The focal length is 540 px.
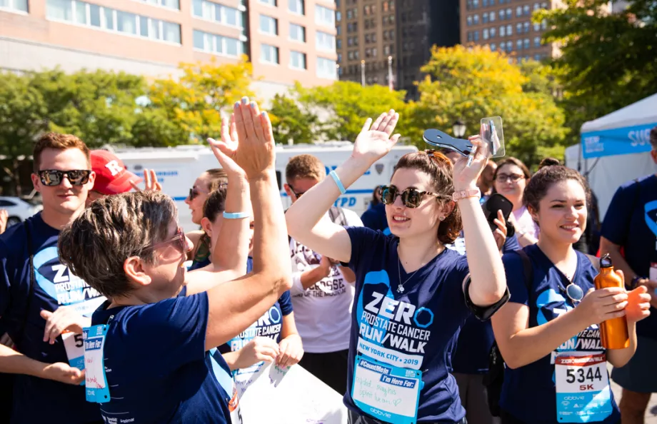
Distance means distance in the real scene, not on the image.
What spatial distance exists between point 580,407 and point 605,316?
48 cm

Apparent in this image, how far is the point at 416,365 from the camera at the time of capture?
2.16 metres

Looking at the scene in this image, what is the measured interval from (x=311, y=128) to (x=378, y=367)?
34766 mm

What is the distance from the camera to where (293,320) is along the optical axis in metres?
3.04

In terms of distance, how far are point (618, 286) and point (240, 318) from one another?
5.11 ft

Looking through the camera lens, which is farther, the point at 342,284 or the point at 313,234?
the point at 342,284

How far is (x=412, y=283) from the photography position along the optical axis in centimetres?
226

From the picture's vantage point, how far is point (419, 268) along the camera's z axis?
2.31 meters

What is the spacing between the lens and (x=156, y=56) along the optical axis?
42.7m

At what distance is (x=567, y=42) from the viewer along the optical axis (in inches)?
595

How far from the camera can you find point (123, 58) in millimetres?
40094

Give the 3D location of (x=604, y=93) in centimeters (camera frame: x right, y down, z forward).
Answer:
(732, -313, 1430)

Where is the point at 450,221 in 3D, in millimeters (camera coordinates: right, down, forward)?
(545, 43, 2412)

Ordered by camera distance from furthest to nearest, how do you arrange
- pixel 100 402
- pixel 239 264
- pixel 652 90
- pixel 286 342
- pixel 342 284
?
pixel 652 90 → pixel 342 284 → pixel 286 342 → pixel 239 264 → pixel 100 402

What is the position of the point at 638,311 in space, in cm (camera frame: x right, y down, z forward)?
(129, 42, 225)

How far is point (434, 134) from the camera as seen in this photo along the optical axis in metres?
2.08

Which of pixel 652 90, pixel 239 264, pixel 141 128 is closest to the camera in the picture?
pixel 239 264

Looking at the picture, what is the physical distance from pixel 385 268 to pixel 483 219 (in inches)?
22.8

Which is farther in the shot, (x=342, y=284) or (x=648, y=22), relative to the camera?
(x=648, y=22)

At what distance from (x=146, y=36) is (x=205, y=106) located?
1499cm

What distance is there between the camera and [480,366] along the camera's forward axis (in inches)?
126

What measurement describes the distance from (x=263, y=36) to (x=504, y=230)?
5188 cm

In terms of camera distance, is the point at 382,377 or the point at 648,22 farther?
the point at 648,22
